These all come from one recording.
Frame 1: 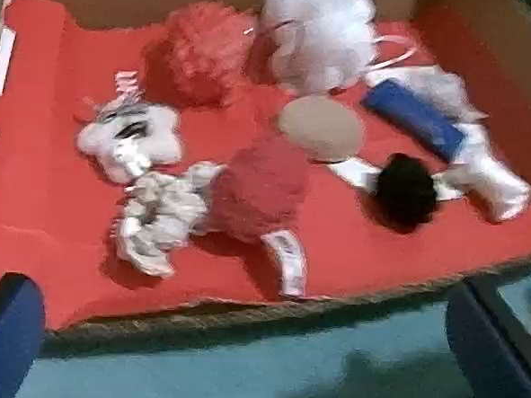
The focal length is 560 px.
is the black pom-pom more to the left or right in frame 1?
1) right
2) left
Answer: 1
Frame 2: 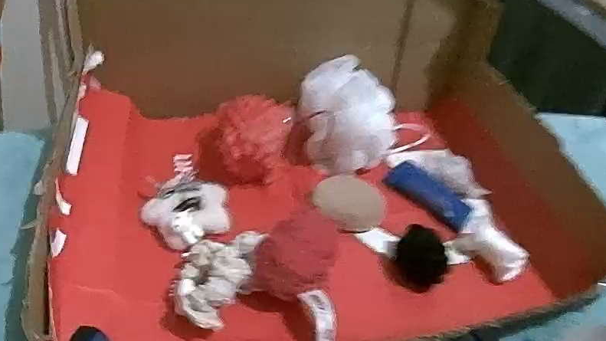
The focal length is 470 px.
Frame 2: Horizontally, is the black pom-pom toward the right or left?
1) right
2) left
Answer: 1
